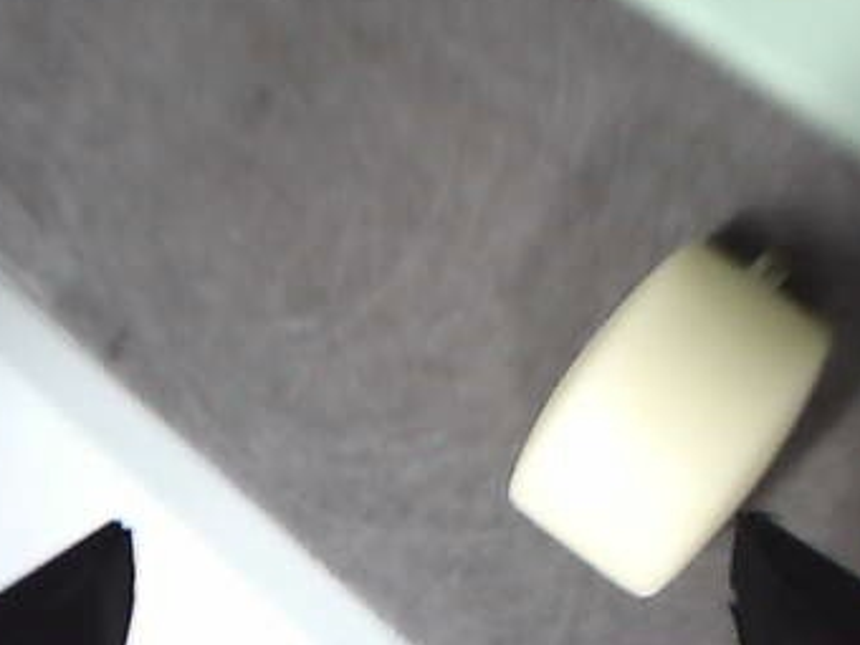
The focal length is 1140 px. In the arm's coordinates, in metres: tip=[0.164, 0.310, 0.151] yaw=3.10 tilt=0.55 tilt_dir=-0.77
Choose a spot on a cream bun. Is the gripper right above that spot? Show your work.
Cream bun: pixel (666, 413)
Where the gripper would land: (632, 445)
Gap right in the picture: about 0.006 m
Gap up in the picture: about 0.005 m
Picture right, in the arm's axes = (cos(yaw), sin(yaw)) = (cos(3.10), sin(3.10)) = (-0.999, 0.042)
Picture up, in the arm's axes = (-sin(yaw), cos(yaw)) = (-0.042, -0.999)
Move = gap right * picture right + gap up * picture up = 0.006 * (-0.999, 0.042) + 0.005 * (-0.042, -0.999) = (-0.006, -0.005) m
New position = tip + move = (0.164, 0.310) + (-0.006, -0.005) = (0.158, 0.305) m
Distance to move = sqrt((-0.006)^2 + (-0.005)^2) = 0.008 m
Lined up (within 0.02 m)? 0.008 < 0.02, so yes
